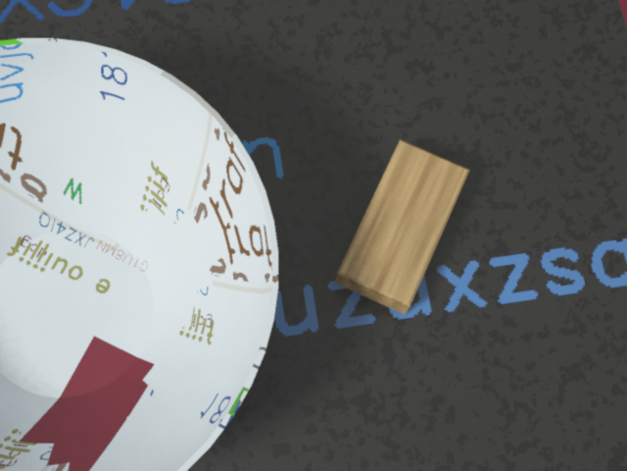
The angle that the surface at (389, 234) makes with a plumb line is 90°.
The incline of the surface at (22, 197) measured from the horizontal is 46°.
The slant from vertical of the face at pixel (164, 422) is 39°.
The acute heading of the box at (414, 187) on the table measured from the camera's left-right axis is 65°.
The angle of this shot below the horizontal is 73°.
